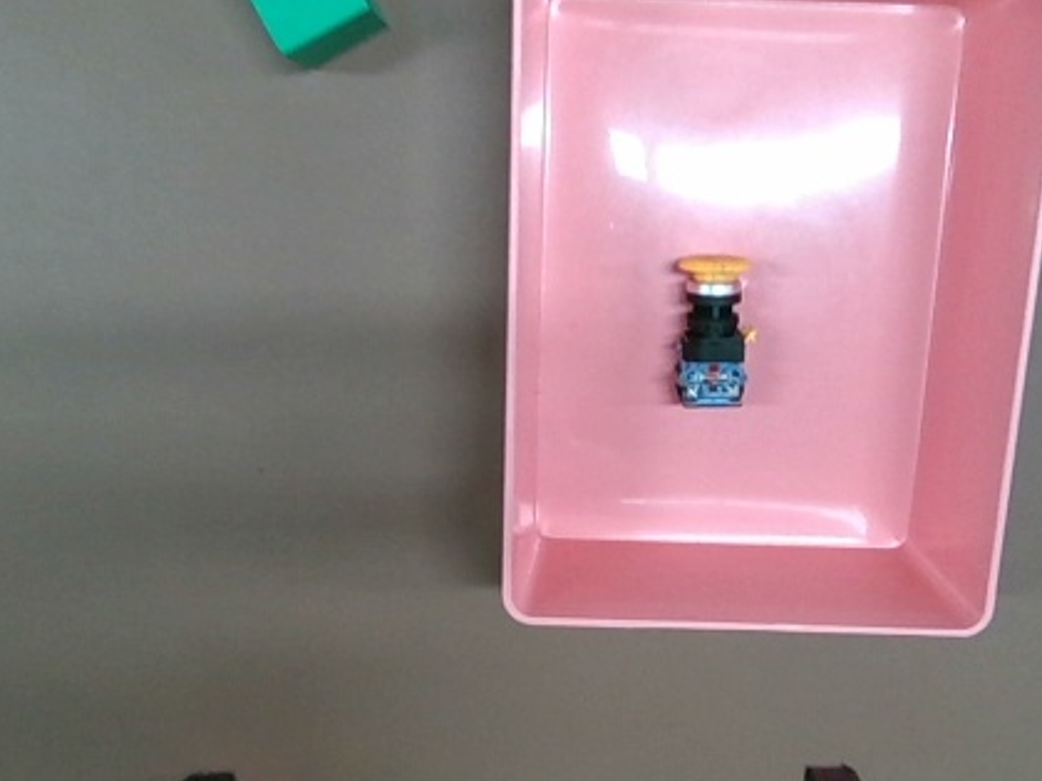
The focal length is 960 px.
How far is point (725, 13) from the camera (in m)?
0.495
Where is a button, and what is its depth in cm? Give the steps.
Pixel: (710, 328)
Endpoints: (712, 256), (712, 405)
Apparent span = 405 - 256 = 149 px
True span ~ 7.9 cm
Depth = focal length * true span / apparent span = 960 * 7.9 / 149 = 50.9 cm
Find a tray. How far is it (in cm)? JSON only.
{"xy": [755, 593], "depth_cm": 50.4}
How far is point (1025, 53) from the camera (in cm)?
43.2
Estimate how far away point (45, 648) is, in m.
0.580
